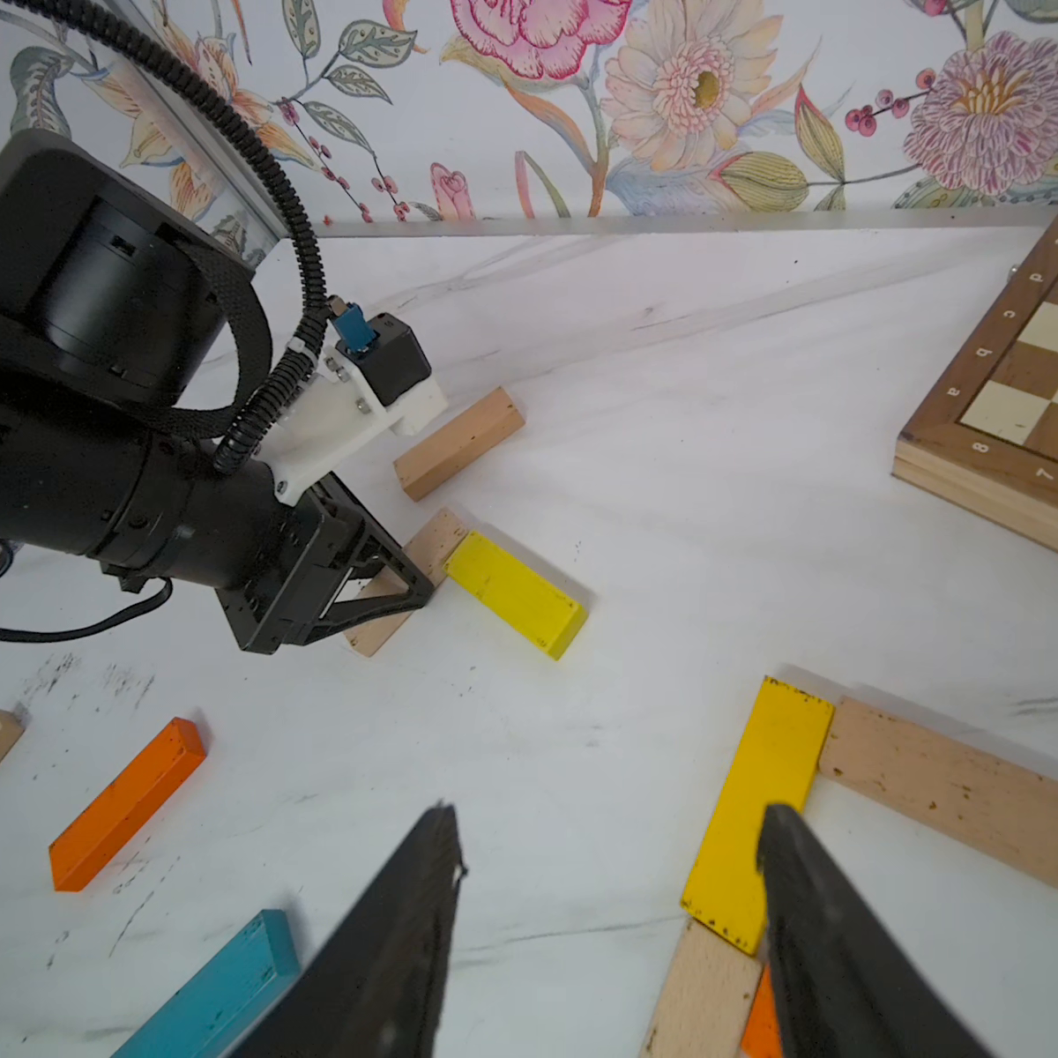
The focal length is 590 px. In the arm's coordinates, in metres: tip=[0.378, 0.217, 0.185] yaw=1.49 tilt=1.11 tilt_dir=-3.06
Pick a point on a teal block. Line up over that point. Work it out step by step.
Teal block: at (213, 1008)
Where the gripper would land: (739, 910)
Offset right in the picture ≈ -0.232 m
Offset up in the picture ≈ -0.032 m
Picture right, in the arm's axes = (cos(yaw), sin(yaw)) = (cos(1.49), sin(1.49)) = (0.081, 0.997)
Picture up, in the arm's axes = (-sin(yaw), cos(yaw)) = (-0.997, 0.081)
Move = offset right · picture right + offset up · picture up = -0.232 · (0.081, 0.997) + (-0.032) · (-0.997, 0.081) = (0.013, -0.234) m
Goal = tip + move = (0.378, 0.217) + (0.013, -0.234) = (0.391, -0.017) m
Distance to move = √(0.013² + (-0.234)²) = 0.234 m
Lined up to begin with (within 0.02 m)? 0.234 ≥ 0.02, so no
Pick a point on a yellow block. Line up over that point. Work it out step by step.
Yellow block: at (772, 773)
Where the gripper would land: (739, 910)
Offset right in the picture ≈ 0.019 m
Offset up in the picture ≈ 0.043 m
Picture right, in the arm's axes = (cos(yaw), sin(yaw)) = (cos(1.49), sin(1.49)) = (0.081, 0.997)
Picture up, in the arm's axes = (-sin(yaw), cos(yaw)) = (-0.997, 0.081)
Move = offset right · picture right + offset up · picture up = 0.019 · (0.081, 0.997) + 0.043 · (-0.997, 0.081) = (-0.041, 0.022) m
Goal = tip + move = (0.378, 0.217) + (-0.041, 0.022) = (0.337, 0.239) m
Distance to move = √((-0.041)² + 0.022²) = 0.047 m
Lined up to begin with (within 0.02 m)? 0.047 ≥ 0.02, so no
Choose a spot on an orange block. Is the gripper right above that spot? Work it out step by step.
Orange block: at (173, 755)
Where the gripper would land: (739, 910)
Offset right in the picture ≈ -0.307 m
Offset up in the picture ≈ 0.071 m
Picture right, in the arm's axes = (cos(yaw), sin(yaw)) = (cos(1.49), sin(1.49)) = (0.081, 0.997)
Picture up, in the arm's axes = (-sin(yaw), cos(yaw)) = (-0.997, 0.081)
Move = offset right · picture right + offset up · picture up = -0.307 · (0.081, 0.997) + 0.071 · (-0.997, 0.081) = (-0.096, -0.300) m
Goal = tip + move = (0.378, 0.217) + (-0.096, -0.300) = (0.282, -0.083) m
Distance to move = √((-0.096)² + (-0.300)²) = 0.315 m
Lined up (within 0.02 m)? 0.315 ≥ 0.02, so no
